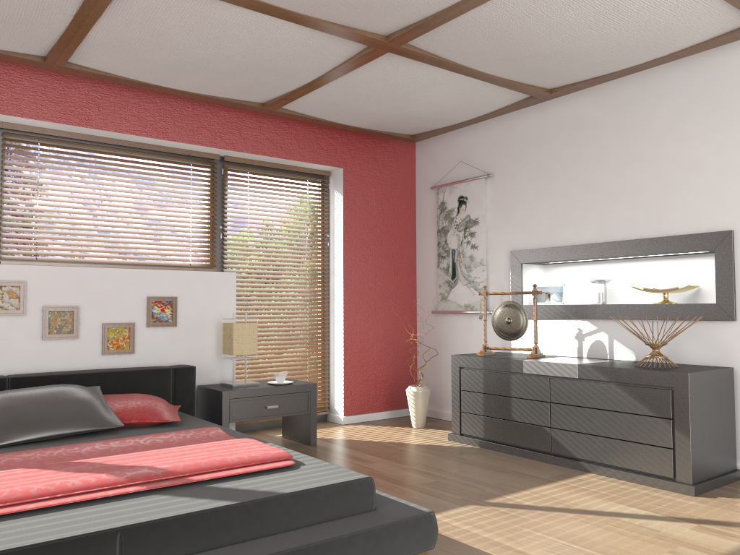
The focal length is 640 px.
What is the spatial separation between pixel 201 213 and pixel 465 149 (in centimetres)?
220

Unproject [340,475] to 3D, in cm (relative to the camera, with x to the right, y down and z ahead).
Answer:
(-11, 74, 241)

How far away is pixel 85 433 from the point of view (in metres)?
3.24

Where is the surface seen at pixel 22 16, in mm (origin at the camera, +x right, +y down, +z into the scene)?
(-1670, -1253, 3082)

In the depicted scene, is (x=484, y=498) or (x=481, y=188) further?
(x=481, y=188)

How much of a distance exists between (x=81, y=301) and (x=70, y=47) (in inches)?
58.4

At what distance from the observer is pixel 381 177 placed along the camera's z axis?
219 inches

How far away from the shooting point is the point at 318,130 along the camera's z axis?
17.0ft

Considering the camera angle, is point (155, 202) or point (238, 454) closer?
point (238, 454)

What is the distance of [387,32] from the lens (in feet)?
11.1

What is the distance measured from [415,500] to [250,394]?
145 centimetres

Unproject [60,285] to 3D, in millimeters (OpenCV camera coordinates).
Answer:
(-1876, 50, 3882)

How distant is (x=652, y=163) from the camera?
13.1 feet

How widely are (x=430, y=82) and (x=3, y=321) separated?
2908 millimetres

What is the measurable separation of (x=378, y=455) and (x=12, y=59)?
3.20 meters

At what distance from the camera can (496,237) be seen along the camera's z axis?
5011 millimetres

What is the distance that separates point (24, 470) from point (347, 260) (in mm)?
3291

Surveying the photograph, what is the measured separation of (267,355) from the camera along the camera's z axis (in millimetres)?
5087

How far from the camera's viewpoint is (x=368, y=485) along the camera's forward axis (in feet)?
7.79

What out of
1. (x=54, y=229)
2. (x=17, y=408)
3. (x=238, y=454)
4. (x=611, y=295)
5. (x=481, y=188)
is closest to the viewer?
(x=238, y=454)

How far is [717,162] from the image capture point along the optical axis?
369 centimetres

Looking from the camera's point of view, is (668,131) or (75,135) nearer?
(668,131)

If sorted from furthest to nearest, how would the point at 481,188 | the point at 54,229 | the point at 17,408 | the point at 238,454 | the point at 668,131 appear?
the point at 481,188 > the point at 54,229 > the point at 668,131 > the point at 17,408 > the point at 238,454
